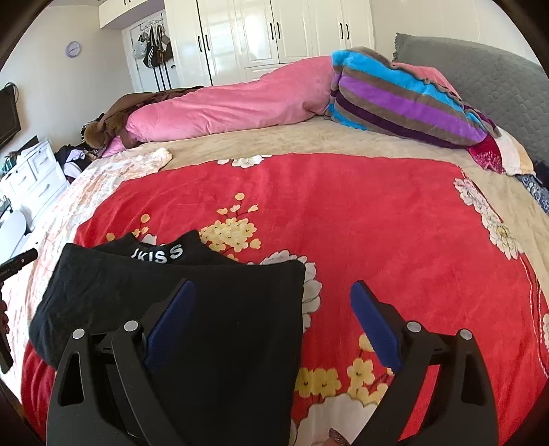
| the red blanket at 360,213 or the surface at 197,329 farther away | the red blanket at 360,213 |
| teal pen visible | false |
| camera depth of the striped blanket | 404mm |
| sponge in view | false |
